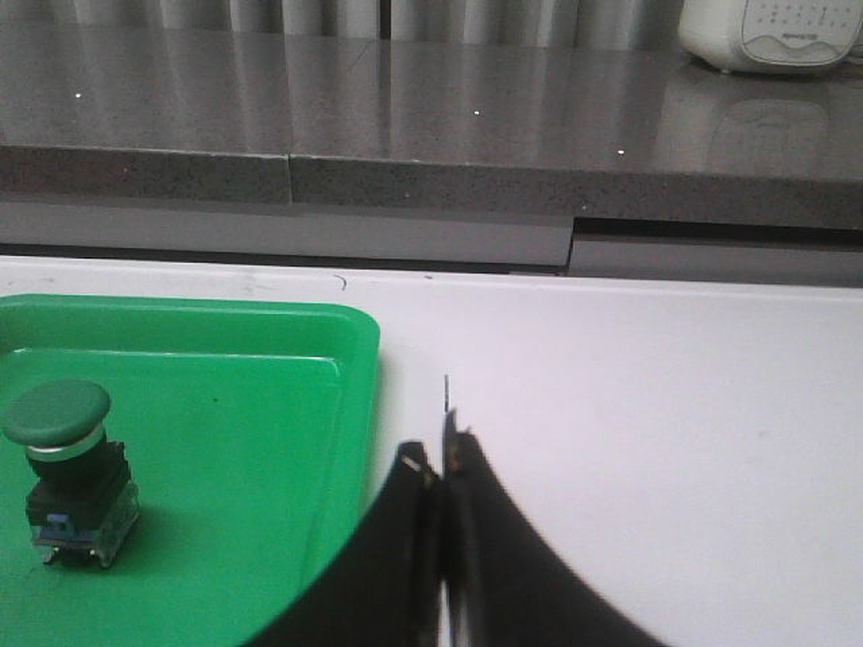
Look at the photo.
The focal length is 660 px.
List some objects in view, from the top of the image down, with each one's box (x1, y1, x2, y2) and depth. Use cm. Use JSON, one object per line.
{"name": "white plastic device", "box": [678, 0, 863, 73], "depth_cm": 82.8}
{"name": "green tray", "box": [0, 295, 379, 646], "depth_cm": 36.8}

